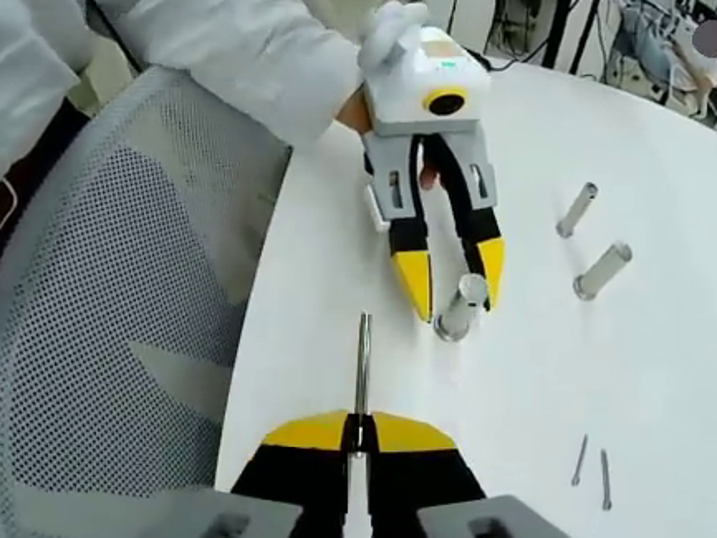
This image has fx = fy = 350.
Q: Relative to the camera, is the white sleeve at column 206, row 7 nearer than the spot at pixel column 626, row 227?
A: yes
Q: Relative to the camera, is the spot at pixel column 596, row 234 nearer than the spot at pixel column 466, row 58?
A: no
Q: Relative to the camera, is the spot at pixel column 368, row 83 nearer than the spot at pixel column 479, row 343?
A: yes
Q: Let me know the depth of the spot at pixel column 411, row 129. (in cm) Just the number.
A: 21.5
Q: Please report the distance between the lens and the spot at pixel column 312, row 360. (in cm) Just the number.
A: 24.6
